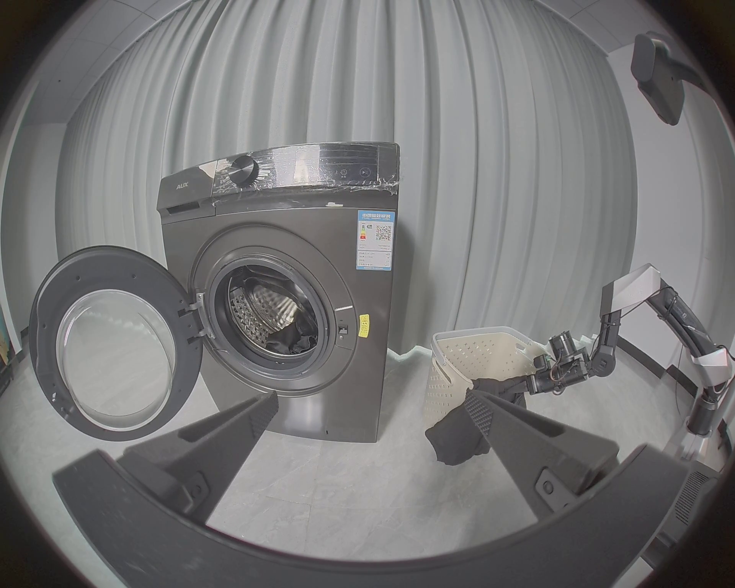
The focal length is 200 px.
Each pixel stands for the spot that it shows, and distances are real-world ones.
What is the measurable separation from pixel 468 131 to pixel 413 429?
129.2 centimetres

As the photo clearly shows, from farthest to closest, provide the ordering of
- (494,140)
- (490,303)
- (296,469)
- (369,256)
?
(490,303) > (494,140) > (296,469) > (369,256)

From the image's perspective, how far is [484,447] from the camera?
444 mm

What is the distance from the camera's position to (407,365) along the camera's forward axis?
1019 mm

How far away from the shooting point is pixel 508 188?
823 mm

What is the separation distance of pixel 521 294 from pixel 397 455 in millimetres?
1088

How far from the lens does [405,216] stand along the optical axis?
862mm

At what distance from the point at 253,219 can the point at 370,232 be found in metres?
0.236

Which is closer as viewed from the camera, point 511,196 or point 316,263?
point 316,263

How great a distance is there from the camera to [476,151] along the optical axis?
736 millimetres

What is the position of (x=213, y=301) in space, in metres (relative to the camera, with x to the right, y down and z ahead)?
(-0.387, 0.019, 0.425)

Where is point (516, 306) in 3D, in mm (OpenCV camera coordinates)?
(900, 77, 1023)

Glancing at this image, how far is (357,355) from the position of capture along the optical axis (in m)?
0.451

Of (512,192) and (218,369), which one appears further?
(512,192)

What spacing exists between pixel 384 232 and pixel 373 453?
68.1 centimetres

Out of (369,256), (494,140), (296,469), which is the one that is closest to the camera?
(369,256)

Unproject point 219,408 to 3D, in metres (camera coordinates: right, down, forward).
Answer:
(-0.552, 0.429, 0.573)

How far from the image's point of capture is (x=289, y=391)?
50.9 centimetres

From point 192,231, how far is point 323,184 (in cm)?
33.9

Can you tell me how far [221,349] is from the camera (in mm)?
481

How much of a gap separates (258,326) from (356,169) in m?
0.582

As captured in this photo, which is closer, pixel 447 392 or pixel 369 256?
pixel 369 256

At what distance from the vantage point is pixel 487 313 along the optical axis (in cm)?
104.6
